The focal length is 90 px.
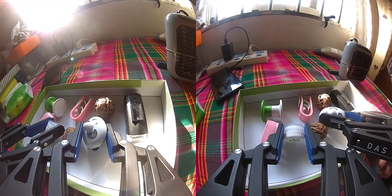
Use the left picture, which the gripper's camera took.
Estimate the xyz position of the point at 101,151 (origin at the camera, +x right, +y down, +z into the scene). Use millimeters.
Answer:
(6, 71, 108)

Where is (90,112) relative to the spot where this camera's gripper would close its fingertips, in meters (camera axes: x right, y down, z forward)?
(-0.006, -0.017, 0.024)

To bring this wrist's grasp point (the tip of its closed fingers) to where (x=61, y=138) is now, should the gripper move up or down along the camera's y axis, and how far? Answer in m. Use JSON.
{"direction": "down", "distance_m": 0.027}

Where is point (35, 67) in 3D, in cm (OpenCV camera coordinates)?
(-36.8, -18.7, 43.9)

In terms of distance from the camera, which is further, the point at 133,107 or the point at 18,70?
the point at 18,70

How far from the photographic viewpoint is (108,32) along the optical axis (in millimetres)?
365

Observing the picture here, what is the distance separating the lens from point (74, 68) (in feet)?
0.907

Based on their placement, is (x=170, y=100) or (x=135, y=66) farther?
(x=135, y=66)

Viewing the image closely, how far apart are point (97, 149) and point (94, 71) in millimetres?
184

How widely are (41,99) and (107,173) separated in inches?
7.79

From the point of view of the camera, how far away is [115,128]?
0.124 meters

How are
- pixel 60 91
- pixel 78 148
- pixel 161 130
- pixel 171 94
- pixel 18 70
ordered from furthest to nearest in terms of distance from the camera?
pixel 18 70, pixel 60 91, pixel 171 94, pixel 161 130, pixel 78 148

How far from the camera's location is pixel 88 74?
22.8 centimetres

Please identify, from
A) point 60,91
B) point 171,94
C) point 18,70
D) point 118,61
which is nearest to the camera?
point 171,94

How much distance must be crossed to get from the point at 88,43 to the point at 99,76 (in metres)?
0.266

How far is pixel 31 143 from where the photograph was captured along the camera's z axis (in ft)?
0.282

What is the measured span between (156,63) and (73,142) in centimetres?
24.1

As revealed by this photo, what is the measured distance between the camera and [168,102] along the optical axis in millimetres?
89

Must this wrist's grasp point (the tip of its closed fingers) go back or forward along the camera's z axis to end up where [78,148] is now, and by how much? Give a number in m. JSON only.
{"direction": "back", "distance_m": 0.051}

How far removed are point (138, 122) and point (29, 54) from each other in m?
0.583

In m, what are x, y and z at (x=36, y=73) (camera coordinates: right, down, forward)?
(-0.354, -0.146, 0.437)

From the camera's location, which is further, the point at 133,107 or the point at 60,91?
the point at 60,91

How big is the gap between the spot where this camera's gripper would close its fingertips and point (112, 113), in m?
0.033

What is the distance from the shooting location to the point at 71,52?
33.6 cm

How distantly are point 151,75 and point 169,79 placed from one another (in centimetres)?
3.9

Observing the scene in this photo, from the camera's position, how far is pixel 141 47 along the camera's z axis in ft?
0.851

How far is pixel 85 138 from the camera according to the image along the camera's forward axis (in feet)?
0.336
